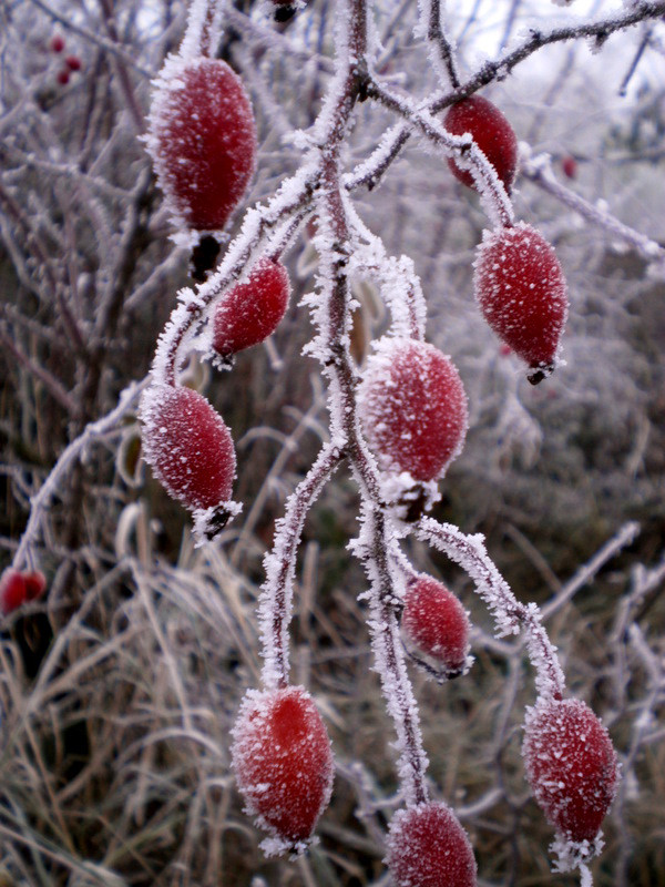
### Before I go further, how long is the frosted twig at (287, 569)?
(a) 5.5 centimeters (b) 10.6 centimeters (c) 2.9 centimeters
c

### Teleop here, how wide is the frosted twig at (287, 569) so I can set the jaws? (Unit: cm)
0.4 centimeters.

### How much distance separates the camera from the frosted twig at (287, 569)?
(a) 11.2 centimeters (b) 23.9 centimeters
a

